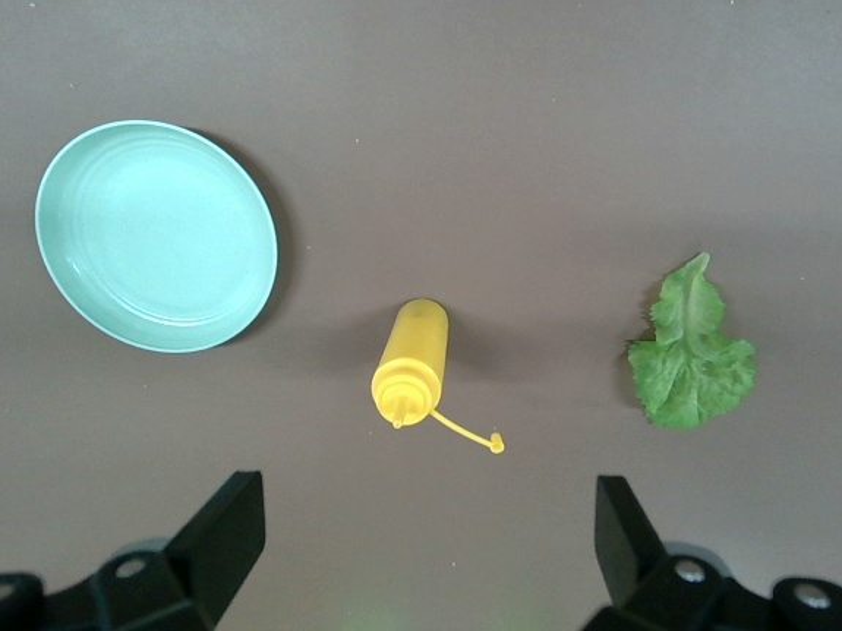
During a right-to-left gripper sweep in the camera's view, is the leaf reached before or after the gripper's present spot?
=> Before
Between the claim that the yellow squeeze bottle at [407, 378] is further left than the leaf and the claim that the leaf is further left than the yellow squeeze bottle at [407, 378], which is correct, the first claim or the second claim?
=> The first claim
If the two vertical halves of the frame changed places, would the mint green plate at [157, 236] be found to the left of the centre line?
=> No
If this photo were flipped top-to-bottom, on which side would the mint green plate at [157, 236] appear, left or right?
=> Left
